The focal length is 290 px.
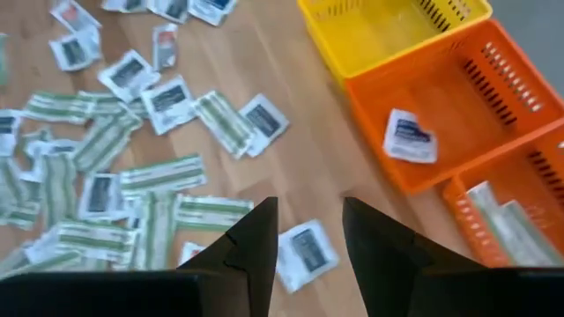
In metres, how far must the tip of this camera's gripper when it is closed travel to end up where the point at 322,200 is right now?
0.18

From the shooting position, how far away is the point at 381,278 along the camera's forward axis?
7.3cm

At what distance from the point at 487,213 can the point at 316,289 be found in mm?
172

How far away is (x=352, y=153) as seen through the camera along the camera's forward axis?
0.29 m

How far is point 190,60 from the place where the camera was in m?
0.33

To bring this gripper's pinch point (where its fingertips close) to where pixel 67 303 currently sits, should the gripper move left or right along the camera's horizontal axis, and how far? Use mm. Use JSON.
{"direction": "left", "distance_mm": 38}

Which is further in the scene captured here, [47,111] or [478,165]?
[47,111]

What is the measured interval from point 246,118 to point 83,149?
18.1 centimetres

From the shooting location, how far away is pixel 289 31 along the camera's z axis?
1.094ft

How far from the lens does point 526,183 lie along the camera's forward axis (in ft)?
0.89

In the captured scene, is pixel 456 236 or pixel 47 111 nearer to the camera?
pixel 456 236

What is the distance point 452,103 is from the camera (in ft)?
0.97

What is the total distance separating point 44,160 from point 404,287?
0.38m

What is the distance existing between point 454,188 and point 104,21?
1.419 feet

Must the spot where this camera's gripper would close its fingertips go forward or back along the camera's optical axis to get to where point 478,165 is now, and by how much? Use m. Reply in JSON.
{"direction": "forward", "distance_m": 0.116}

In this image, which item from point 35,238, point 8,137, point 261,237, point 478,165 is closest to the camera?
point 261,237

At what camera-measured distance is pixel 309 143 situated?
0.980ft

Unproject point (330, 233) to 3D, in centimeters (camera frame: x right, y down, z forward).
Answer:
(4.0, 7.2, 27.5)

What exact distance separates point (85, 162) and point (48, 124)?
0.07 metres

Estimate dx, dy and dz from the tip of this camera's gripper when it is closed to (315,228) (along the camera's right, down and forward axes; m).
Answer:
(0.016, 0.049, 0.166)

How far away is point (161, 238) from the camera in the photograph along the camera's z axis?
0.28 meters

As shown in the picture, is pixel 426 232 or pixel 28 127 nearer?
pixel 426 232

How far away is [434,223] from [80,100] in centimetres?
40.4

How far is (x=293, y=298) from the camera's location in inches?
10.35

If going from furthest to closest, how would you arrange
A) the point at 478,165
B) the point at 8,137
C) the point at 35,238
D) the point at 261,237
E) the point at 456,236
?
the point at 8,137, the point at 35,238, the point at 456,236, the point at 478,165, the point at 261,237

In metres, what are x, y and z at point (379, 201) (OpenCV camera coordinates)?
(0.089, 0.042, 0.280)

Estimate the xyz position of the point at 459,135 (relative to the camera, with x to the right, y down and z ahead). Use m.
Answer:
(0.173, -0.024, 0.286)
